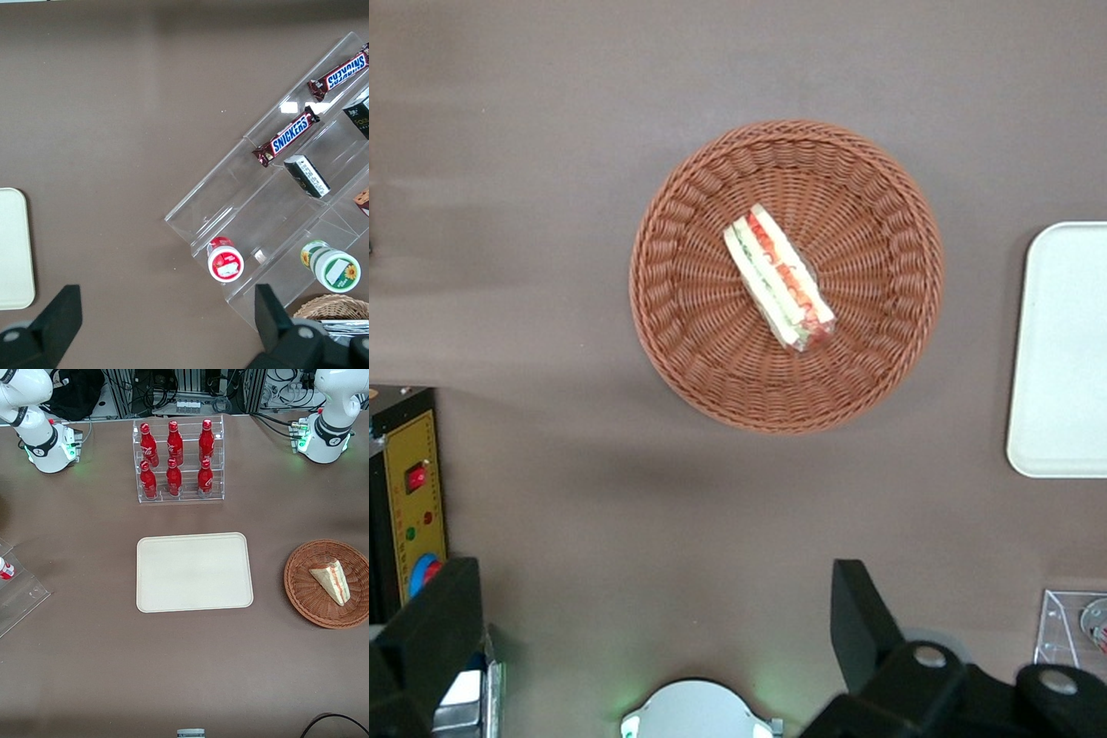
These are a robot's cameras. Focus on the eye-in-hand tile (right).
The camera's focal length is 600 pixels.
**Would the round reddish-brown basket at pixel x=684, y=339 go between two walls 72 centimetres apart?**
Yes.

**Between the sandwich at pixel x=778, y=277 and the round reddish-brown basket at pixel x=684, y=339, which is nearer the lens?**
The sandwich, it seems.

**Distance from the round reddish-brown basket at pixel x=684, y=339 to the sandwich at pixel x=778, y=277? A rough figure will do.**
roughly 0.14 metres

